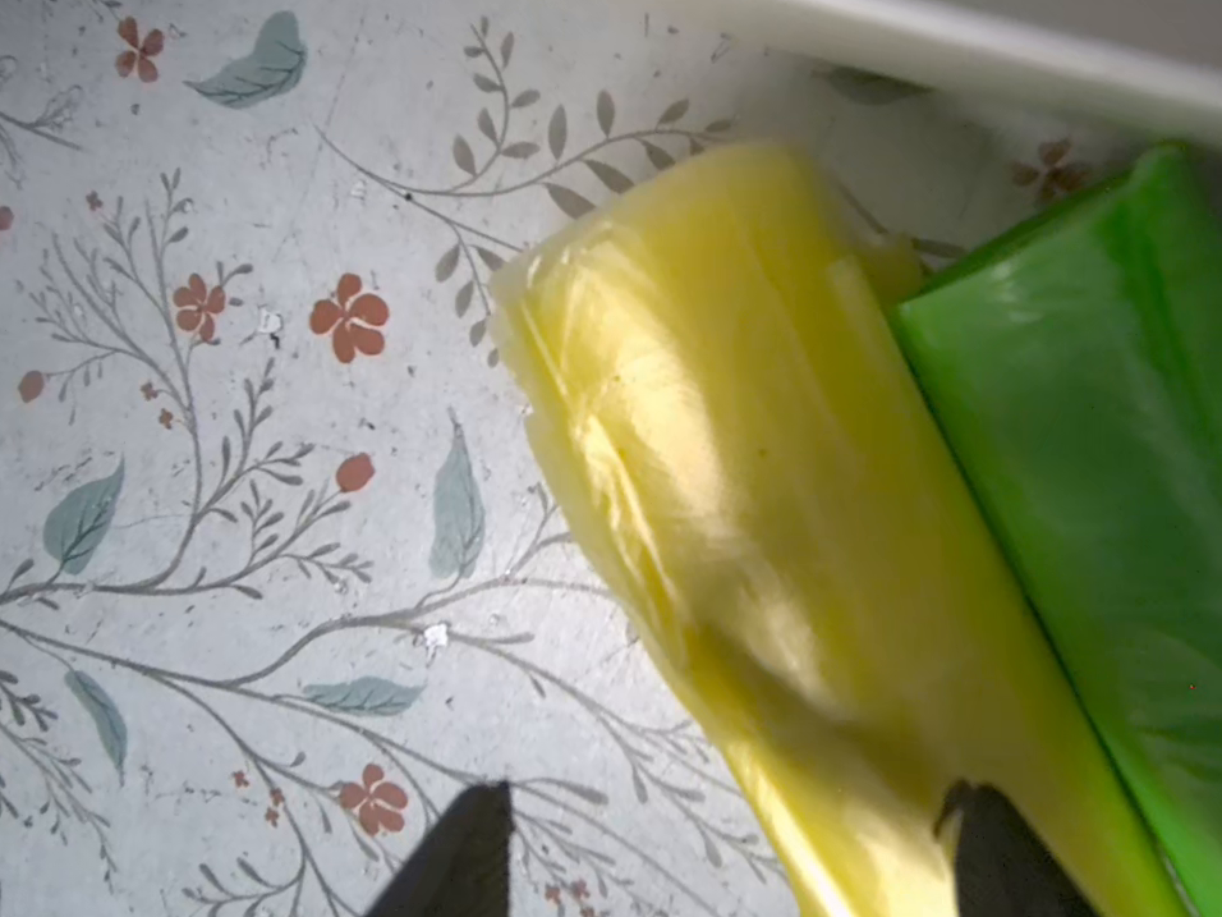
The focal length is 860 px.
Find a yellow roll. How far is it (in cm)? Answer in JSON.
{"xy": [747, 466], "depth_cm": 10.7}
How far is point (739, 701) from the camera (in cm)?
11.0
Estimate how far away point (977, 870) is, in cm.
8.8
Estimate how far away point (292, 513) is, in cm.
17.9
